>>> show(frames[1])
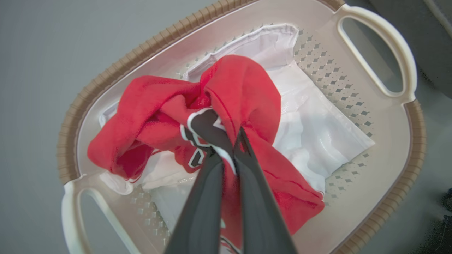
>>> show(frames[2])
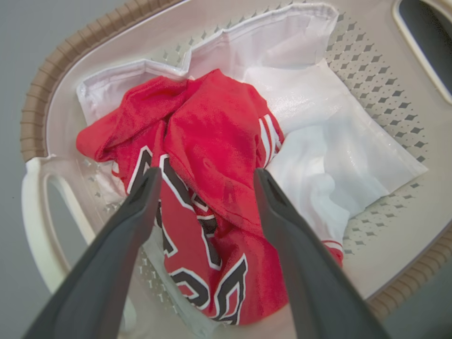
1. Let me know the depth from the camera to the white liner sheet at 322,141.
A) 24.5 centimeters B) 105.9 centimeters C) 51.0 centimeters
A) 24.5 centimeters
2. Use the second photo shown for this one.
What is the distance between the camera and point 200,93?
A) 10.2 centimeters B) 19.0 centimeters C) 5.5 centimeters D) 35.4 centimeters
B) 19.0 centimeters
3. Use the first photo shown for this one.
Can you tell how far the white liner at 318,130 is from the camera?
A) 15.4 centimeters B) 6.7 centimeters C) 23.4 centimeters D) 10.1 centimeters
C) 23.4 centimeters
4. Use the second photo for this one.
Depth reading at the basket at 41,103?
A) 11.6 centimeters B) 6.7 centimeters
A) 11.6 centimeters
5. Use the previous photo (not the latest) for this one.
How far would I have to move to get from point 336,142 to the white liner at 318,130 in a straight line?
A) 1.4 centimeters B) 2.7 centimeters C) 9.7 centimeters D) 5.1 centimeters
B) 2.7 centimeters
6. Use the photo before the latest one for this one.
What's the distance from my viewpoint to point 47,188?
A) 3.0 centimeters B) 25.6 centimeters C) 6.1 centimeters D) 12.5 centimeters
B) 25.6 centimeters
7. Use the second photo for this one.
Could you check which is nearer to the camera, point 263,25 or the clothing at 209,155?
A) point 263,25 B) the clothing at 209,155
B) the clothing at 209,155
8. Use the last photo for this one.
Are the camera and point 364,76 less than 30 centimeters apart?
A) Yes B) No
A) Yes
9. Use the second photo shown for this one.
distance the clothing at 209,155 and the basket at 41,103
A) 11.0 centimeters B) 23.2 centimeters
A) 11.0 centimeters
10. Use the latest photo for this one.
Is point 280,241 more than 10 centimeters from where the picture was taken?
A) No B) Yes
A) No
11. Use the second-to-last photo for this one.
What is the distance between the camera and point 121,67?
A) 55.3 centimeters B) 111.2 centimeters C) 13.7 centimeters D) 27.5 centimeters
C) 13.7 centimeters
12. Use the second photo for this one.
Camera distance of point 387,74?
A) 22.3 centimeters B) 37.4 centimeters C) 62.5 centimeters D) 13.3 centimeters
A) 22.3 centimeters
